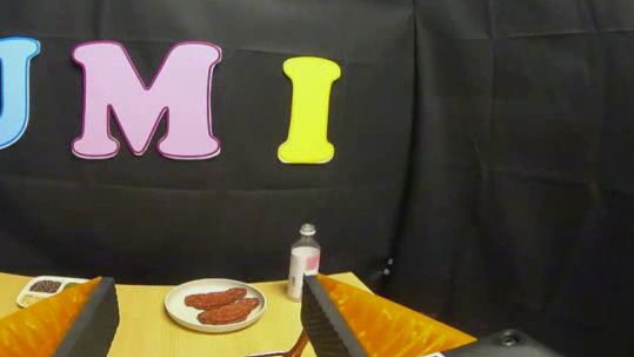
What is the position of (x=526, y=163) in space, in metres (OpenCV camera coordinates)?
(0.554, -0.014, 0.877)

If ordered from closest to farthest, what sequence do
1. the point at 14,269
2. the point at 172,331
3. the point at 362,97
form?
the point at 172,331 → the point at 14,269 → the point at 362,97

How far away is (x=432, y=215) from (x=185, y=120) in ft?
2.485

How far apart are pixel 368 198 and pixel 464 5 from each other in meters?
0.716

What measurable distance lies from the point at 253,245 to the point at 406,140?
1.855 ft

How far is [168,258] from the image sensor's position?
88.9 cm

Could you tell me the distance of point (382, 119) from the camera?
1087 millimetres

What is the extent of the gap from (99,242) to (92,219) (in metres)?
0.069

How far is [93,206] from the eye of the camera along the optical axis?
0.785 metres

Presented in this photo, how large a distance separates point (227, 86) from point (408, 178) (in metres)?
0.638

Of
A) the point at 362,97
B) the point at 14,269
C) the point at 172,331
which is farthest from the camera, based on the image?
the point at 362,97

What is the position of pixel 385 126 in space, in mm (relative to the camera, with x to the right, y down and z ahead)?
(204, -163, 1094)

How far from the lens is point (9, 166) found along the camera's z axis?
672mm

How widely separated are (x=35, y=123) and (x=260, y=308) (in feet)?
2.243

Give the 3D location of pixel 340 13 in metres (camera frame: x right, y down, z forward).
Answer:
(0.089, -0.517, 0.985)

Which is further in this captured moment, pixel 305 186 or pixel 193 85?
pixel 305 186

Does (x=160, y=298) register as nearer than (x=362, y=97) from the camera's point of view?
Yes

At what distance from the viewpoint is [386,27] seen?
1067 millimetres

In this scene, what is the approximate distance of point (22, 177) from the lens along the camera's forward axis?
69.3 centimetres

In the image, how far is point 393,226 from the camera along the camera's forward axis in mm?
1174

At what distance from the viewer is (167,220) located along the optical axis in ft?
2.849

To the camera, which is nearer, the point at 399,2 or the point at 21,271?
the point at 21,271

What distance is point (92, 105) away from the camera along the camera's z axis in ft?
2.409
